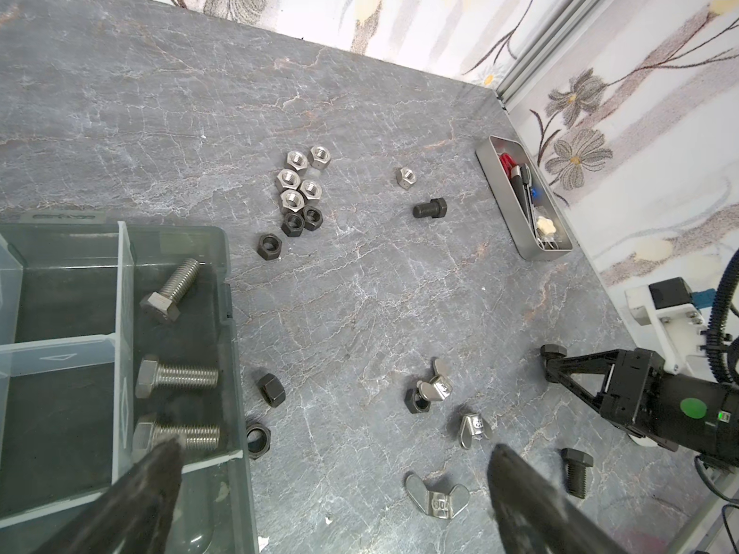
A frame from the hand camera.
Prompt: When the black nut seen at <257, 438> is pulled away from the wing nut seen at <435, 500>, which side of the black nut seen at <257, 438> goes last, left or right?
Response: Right.

Prompt: Which side of the wing nut seen at <435, 500>, left or right, should a spoon go if it must sit between the wing nut seen at <435, 500> and the black nut seen at <257, 438> in the picture?
Response: Left.

